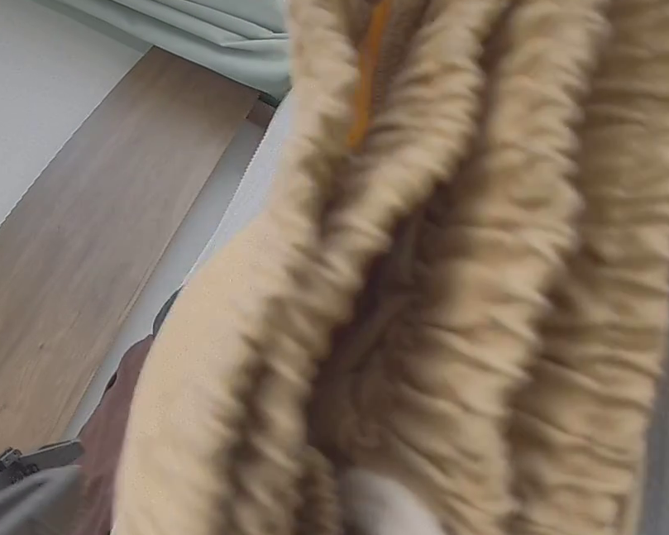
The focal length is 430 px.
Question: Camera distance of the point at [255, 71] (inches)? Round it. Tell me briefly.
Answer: About 45 inches.

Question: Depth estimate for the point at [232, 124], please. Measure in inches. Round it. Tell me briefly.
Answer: About 48 inches from the camera.

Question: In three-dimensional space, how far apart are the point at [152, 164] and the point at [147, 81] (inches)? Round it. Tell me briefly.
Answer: About 12 inches, straight-line.

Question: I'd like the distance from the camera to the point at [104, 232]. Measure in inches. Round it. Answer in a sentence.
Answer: The depth is 37 inches.

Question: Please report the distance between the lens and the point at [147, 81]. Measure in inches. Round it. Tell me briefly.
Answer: 45 inches, roughly.

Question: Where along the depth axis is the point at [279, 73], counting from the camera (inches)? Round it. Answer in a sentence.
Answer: I'd estimate 45 inches.

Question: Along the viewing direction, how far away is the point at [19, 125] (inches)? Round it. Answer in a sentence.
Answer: I'd say 37 inches.

